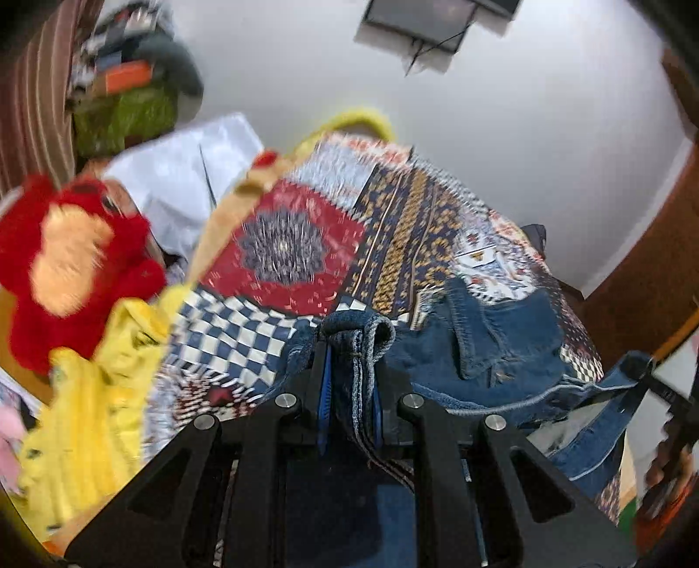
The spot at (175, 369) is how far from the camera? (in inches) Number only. 7.2
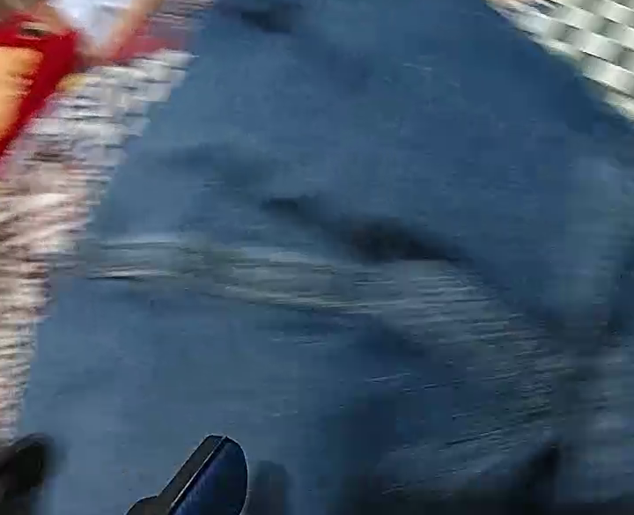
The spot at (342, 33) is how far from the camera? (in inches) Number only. 6.1
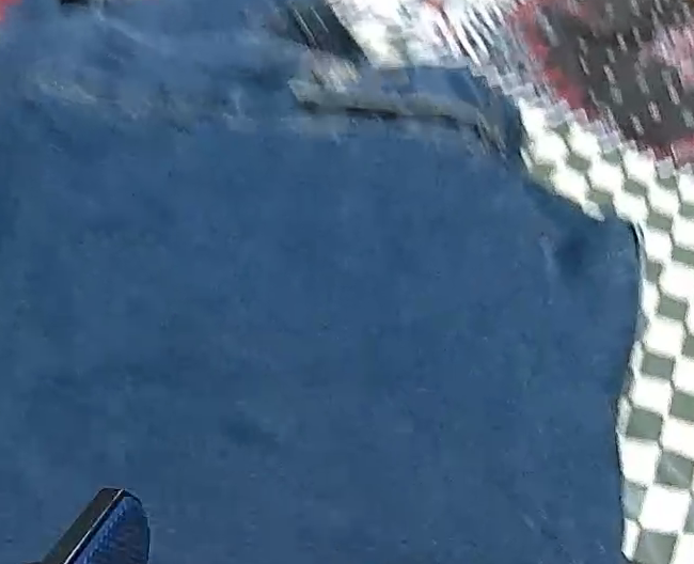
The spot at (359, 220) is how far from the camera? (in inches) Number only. 8.7
